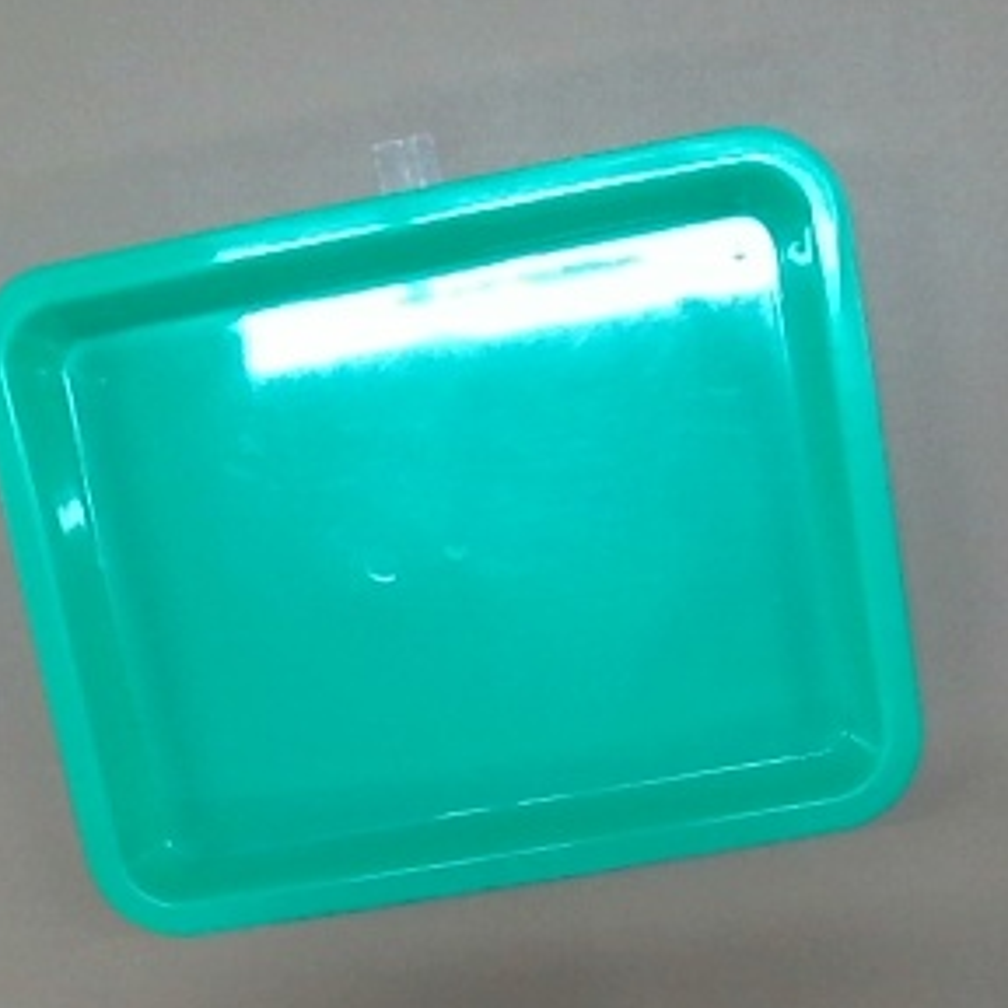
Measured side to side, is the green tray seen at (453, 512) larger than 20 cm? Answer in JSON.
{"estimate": true}
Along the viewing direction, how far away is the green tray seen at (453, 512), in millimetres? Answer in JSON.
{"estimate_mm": 545}
